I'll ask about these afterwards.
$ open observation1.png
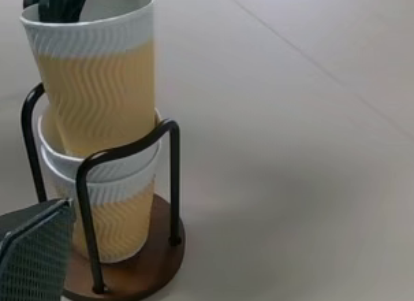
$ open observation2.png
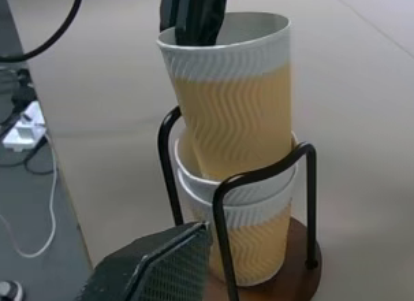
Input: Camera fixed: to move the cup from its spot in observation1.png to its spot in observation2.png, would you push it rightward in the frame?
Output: yes
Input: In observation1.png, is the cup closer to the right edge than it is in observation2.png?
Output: no
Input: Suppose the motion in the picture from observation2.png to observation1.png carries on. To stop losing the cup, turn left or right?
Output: left
